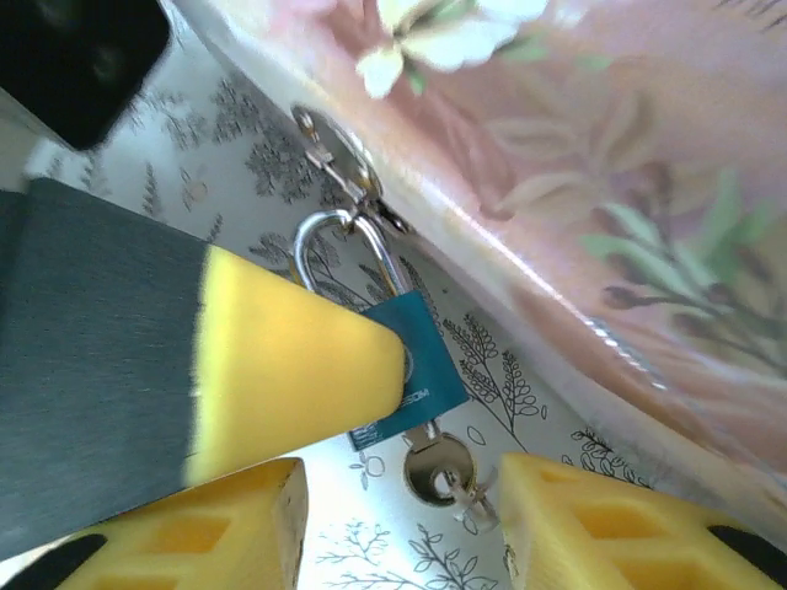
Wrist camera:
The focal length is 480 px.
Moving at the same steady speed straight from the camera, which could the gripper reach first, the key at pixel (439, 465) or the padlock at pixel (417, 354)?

the padlock

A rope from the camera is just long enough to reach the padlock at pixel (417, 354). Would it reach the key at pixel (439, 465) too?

no

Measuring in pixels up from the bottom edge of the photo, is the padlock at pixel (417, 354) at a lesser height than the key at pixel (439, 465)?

no

